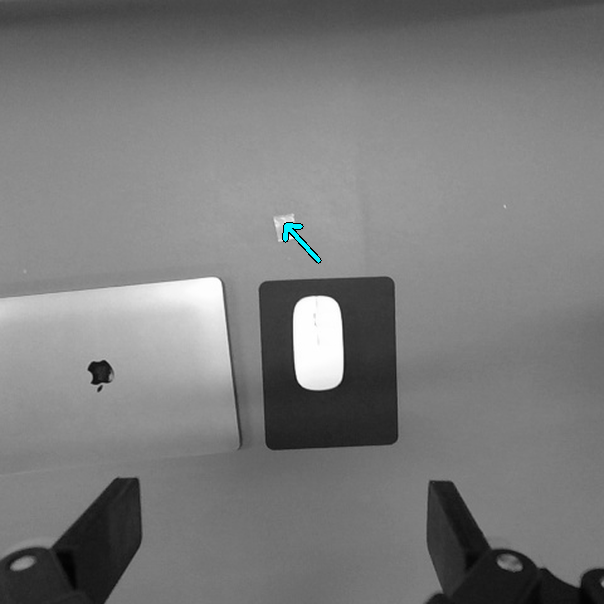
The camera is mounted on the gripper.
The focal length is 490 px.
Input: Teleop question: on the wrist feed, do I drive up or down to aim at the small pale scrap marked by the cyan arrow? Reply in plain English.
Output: Go up to aim at the small pale scrap marked by the cyan arrow.
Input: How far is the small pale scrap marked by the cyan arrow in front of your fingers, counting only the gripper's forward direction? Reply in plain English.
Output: About 43.1 centimeters, forward only.
